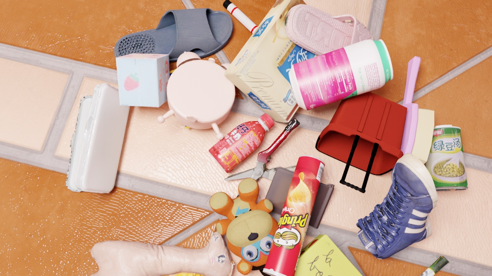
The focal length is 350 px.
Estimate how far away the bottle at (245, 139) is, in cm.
69.8
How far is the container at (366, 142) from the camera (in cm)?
65.7
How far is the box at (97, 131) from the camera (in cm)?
68.2
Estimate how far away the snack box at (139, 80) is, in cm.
69.6
